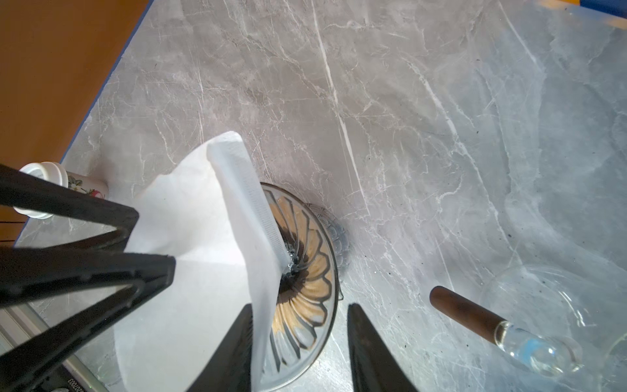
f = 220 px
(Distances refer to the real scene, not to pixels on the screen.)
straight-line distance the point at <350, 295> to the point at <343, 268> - 3.1 centimeters
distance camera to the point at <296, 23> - 33.8 centimeters
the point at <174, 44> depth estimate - 37.6 centimeters
